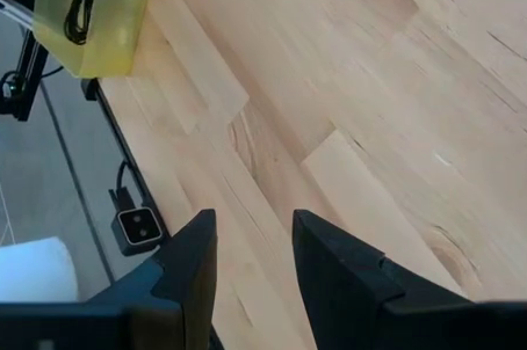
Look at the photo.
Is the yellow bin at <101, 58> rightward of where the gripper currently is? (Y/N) N
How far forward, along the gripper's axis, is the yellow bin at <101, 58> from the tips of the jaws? It's 37.3cm.
